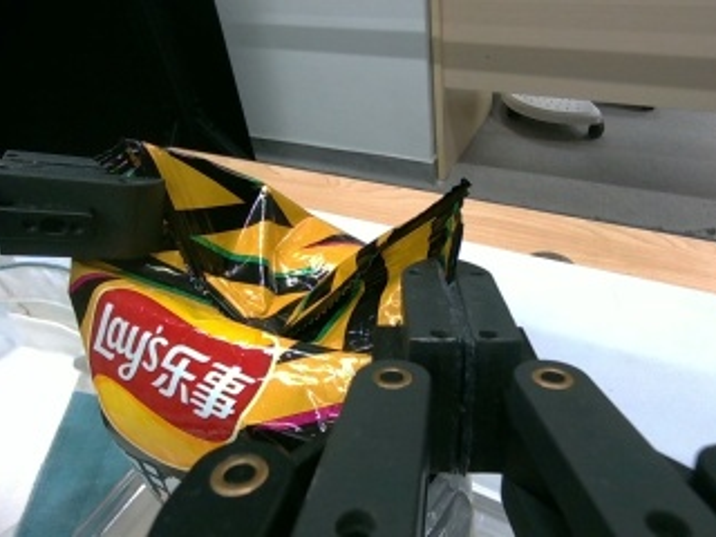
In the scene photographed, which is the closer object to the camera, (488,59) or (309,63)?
(488,59)

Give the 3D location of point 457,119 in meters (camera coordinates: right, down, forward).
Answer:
(0.337, -0.500, 1.609)

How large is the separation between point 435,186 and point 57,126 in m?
1.09

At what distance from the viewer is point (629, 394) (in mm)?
285

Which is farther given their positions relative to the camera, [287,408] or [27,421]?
[27,421]

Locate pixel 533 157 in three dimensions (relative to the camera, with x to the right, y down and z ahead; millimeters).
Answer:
(611, -384, 1637)

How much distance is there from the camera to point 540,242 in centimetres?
43.0

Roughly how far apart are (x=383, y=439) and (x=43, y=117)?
5.233 feet

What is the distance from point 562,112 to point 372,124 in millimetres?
683

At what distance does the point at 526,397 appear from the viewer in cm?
6.4

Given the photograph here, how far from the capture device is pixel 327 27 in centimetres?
144.8

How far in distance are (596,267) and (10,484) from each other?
1.425 feet

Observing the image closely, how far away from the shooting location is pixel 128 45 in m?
1.39

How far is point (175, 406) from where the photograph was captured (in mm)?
132

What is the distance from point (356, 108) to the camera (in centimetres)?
158.2

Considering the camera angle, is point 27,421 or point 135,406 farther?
point 27,421

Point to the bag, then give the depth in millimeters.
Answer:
(229, 325), 138 millimeters

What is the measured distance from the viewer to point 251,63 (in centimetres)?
164.9
